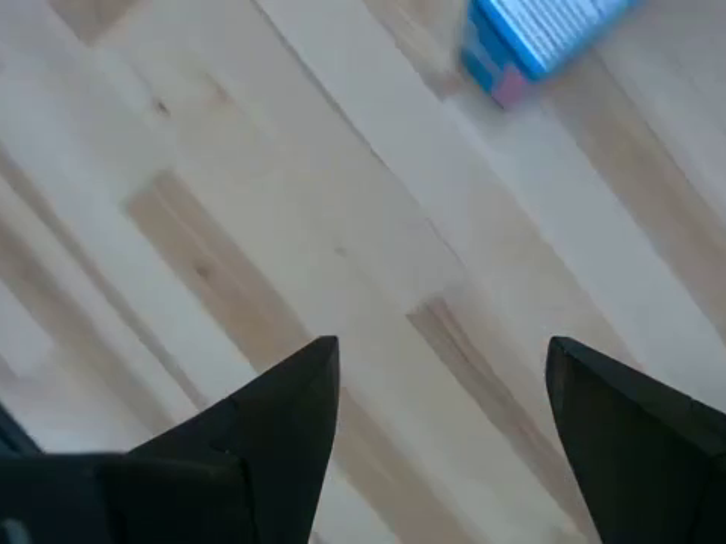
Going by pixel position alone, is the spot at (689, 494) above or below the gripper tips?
In the shot, the spot at (689, 494) is below the gripper tips.
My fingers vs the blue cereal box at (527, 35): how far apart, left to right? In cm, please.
It comes to 3.9 cm to the right.
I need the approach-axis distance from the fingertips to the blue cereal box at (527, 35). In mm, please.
Still 115 mm.
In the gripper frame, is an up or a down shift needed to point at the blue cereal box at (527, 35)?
It's up.
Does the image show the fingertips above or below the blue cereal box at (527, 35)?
In the image, the fingertips are below the blue cereal box at (527, 35).
